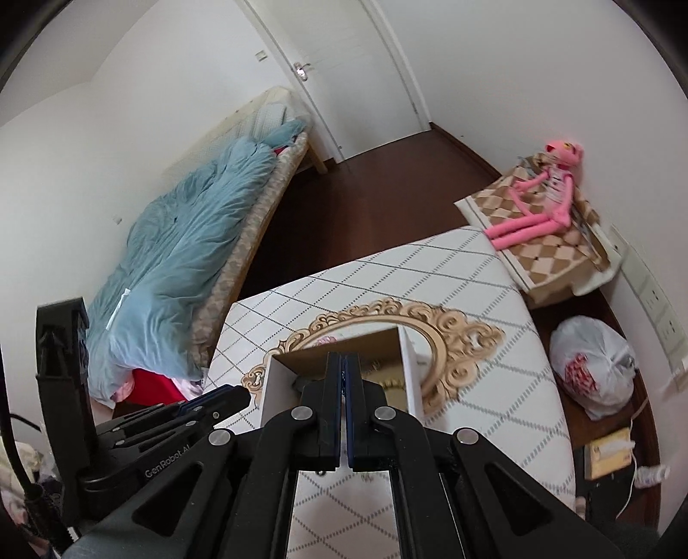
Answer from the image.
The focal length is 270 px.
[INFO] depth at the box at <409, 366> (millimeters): 245
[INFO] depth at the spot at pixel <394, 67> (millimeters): 1554
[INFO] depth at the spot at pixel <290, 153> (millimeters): 1481
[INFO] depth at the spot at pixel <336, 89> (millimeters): 1731
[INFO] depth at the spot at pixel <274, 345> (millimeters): 450
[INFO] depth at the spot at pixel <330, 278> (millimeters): 499
